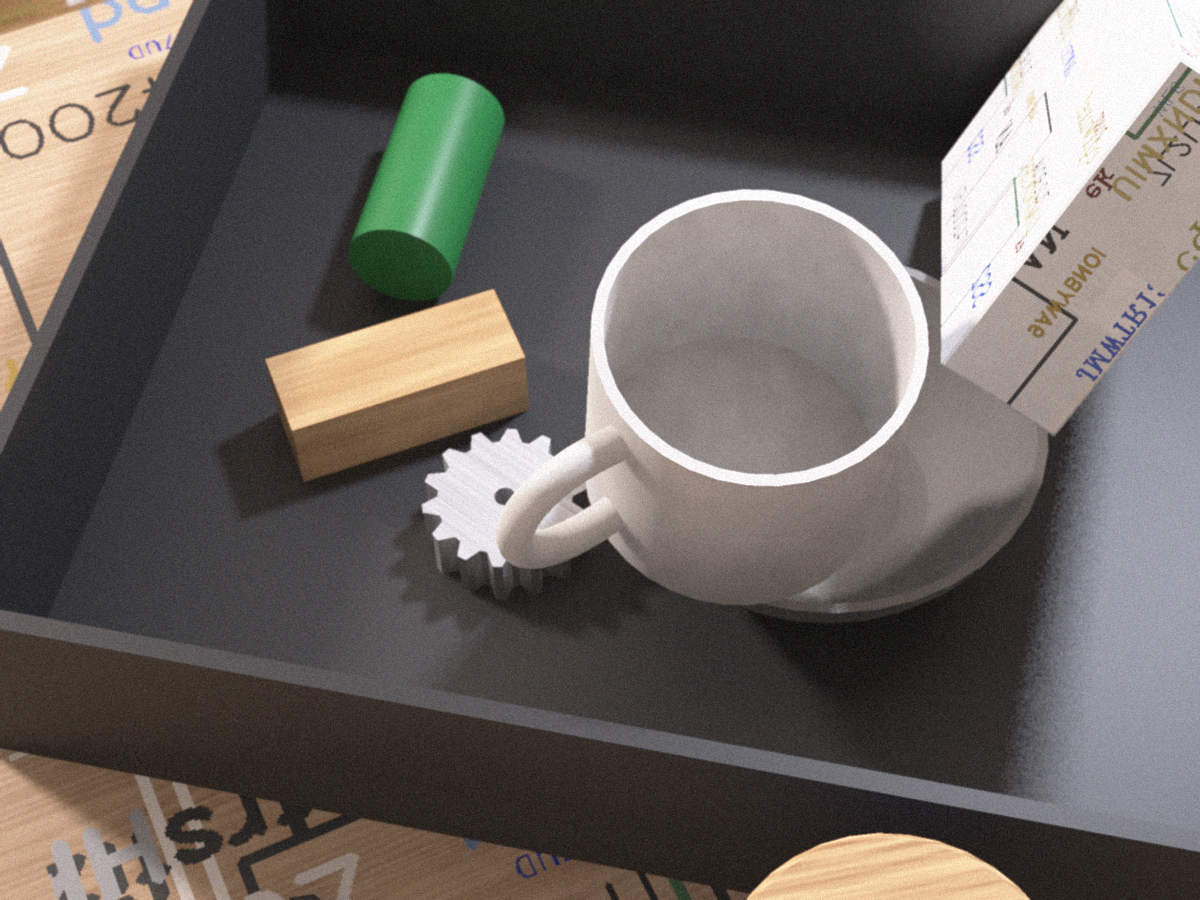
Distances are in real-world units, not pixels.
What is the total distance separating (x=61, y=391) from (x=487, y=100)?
18.6 centimetres

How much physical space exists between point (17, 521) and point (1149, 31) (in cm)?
34.2

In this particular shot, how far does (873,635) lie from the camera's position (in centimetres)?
64.6

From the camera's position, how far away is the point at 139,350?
69.6 cm

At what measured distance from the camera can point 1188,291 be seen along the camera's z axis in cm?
72.0

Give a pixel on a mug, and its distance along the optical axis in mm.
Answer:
[737, 386], 628 mm

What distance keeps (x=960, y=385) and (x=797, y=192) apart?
0.113 meters

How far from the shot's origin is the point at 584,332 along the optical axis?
28.16 inches

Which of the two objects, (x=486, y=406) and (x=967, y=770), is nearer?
(x=967, y=770)

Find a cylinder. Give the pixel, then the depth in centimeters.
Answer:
(427,188), 70.7 centimeters

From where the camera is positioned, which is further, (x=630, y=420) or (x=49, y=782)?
(x=49, y=782)

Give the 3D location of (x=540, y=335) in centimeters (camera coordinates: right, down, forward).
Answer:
(-2.0, -3.8, 71.5)

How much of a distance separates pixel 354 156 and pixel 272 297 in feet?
0.222

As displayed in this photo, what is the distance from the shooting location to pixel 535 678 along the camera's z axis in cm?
64.0

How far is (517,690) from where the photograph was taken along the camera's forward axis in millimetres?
638

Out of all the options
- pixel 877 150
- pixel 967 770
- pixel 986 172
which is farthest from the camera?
pixel 877 150

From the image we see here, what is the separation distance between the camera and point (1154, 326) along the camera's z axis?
71.1 centimetres

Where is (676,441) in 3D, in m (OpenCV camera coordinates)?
(0.022, -0.002, 0.619)

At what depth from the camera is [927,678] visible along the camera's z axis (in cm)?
63.7
